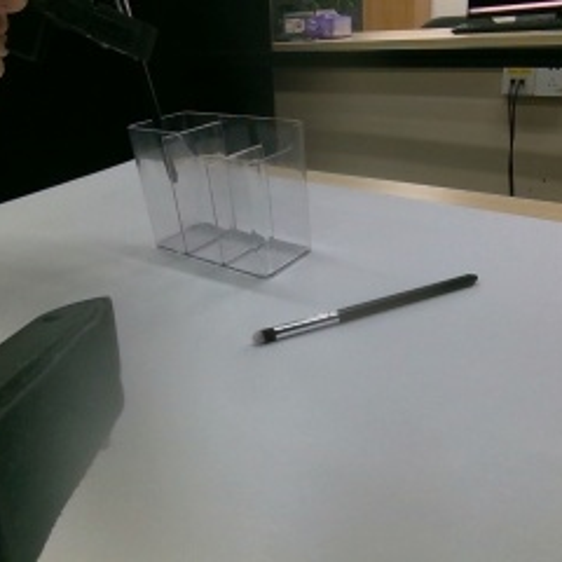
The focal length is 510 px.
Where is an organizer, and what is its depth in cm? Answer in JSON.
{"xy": [223, 167], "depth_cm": 33.6}
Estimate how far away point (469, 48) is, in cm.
107.9
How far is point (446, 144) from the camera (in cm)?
155.3
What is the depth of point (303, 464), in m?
0.215
